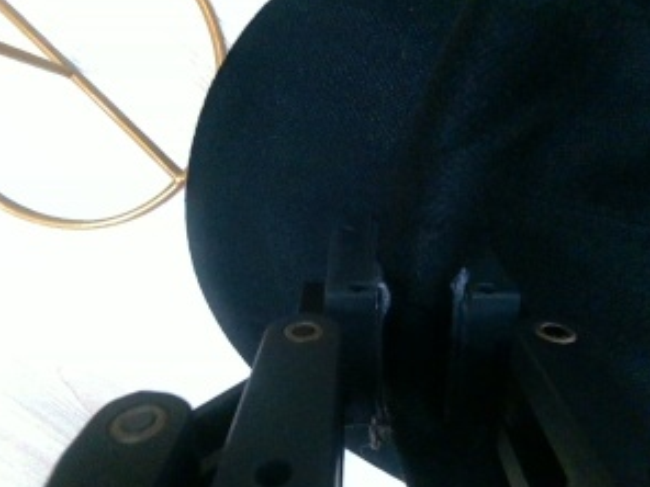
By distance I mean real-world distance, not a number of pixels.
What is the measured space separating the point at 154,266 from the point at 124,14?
13.1 centimetres

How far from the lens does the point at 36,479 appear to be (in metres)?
0.283

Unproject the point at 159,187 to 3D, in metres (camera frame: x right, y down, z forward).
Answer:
(-0.087, -0.030, 0.257)

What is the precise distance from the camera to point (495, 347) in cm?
7.8

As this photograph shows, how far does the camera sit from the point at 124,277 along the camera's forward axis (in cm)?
26.4

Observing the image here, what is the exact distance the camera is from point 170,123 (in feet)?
0.829

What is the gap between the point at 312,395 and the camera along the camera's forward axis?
6.1cm

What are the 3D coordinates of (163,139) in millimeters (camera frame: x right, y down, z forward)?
(-84, -55, 254)

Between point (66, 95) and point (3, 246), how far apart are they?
8.9cm

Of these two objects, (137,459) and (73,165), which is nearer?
(137,459)

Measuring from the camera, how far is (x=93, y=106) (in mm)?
254

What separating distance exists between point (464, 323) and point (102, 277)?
23.6cm

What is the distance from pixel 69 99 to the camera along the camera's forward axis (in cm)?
25.4

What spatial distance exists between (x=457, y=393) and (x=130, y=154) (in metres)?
0.226

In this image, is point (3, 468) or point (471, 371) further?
point (3, 468)

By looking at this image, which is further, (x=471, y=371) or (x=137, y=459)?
(x=471, y=371)

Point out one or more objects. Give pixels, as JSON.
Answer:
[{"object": "cap", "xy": [591, 161]}]

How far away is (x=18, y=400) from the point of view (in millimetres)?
277
